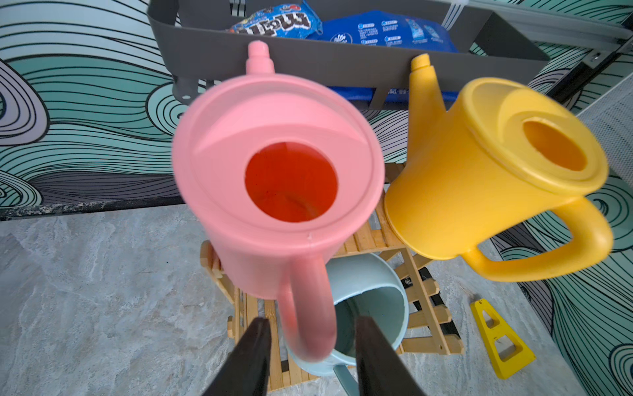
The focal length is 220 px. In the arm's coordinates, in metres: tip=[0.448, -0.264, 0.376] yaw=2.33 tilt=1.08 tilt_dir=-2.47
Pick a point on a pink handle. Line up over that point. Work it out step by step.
Pink handle: at (308, 302)
Going straight down, the gripper lands at: (312, 326)
Offset right in the picture ≈ -0.004 m
Offset up in the picture ≈ 0.006 m
Picture right, in the arm's axes = (cos(yaw), sin(yaw)) = (cos(2.33), sin(2.33)) = (-0.688, 0.725)
Picture up, in the arm's axes = (-sin(yaw), cos(yaw)) = (-0.725, -0.688)
Move = offset right × picture right + offset up × picture up = -0.004 × (-0.688, 0.725) + 0.006 × (-0.725, -0.688) = (-0.002, -0.007) m
Target = tip + move = (0.448, -0.264) + (-0.002, -0.007) = (0.446, -0.271) m
Distance to move = √((-0.002)² + (-0.007)²) = 0.007 m
Already lined up (within 0.02 m)? 0.007 < 0.02, so yes
